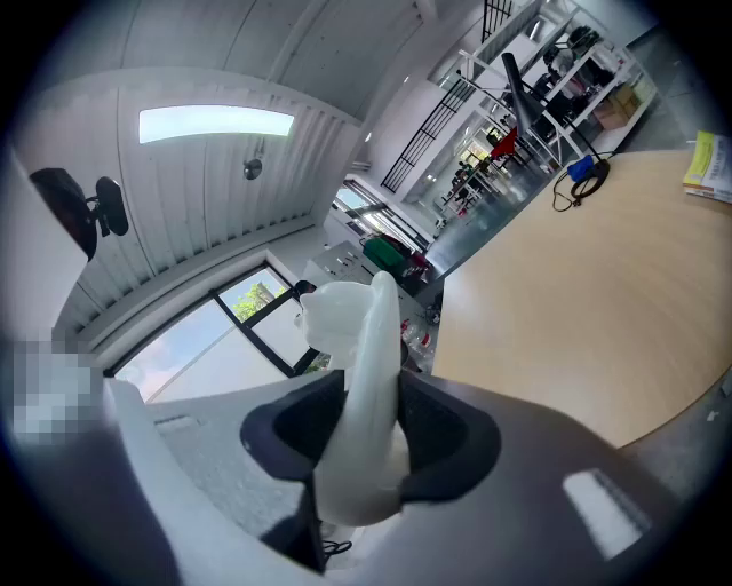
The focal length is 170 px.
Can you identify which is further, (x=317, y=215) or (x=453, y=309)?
(x=317, y=215)

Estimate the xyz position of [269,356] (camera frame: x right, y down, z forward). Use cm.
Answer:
(-117.1, 78.6, 173.3)

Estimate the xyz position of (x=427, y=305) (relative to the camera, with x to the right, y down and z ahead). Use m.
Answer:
(0.949, 0.297, 2.890)

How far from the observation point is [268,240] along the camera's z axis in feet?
7.296

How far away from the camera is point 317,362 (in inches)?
77.72

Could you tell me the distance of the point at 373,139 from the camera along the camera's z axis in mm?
5458

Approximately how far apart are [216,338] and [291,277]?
1.234 metres

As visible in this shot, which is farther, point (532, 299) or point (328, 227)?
point (328, 227)

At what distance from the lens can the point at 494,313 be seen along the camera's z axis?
1.574 ft

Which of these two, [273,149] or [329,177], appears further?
[329,177]

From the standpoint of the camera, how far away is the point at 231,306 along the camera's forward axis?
181.3cm

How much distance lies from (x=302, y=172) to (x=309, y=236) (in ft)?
3.505

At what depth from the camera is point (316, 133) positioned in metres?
1.669

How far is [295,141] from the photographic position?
155.9 cm

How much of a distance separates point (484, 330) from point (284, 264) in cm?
244.7

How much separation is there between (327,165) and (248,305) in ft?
7.628

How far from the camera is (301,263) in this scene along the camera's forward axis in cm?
245.6

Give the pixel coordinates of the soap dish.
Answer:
(360, 378)
